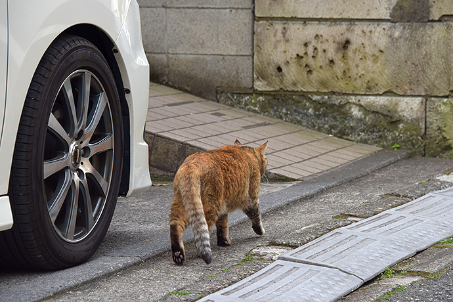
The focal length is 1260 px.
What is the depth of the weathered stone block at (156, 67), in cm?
1533.6
